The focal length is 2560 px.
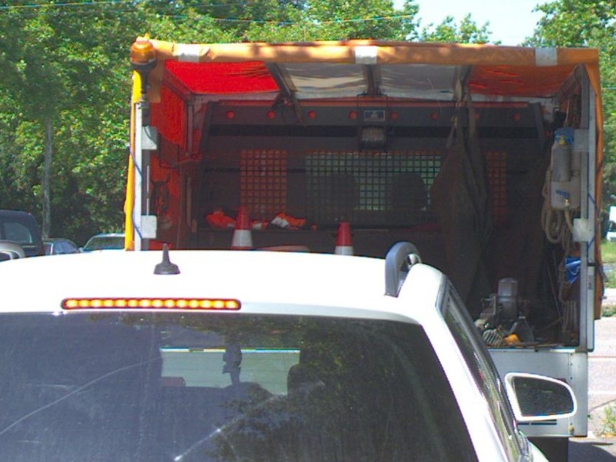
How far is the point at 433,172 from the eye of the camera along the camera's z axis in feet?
49.2

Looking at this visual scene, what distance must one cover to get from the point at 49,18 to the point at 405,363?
245 feet

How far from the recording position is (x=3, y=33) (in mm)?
76413

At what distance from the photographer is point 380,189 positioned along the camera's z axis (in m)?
15.1

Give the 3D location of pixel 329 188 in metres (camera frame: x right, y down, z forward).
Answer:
(0.13, -0.25, 15.05)

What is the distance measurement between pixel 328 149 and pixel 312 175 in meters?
0.18

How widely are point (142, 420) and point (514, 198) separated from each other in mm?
8443

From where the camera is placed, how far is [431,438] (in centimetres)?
435

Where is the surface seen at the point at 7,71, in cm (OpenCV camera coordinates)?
(-929, -491, 7936)

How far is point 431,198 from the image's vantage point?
15.0 m

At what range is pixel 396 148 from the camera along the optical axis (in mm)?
14807

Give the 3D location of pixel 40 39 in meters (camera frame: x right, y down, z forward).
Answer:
(-8.36, -5.93, 79.98)

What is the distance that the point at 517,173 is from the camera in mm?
14995

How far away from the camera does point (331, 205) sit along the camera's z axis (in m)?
15.1

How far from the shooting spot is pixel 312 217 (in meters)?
15.0
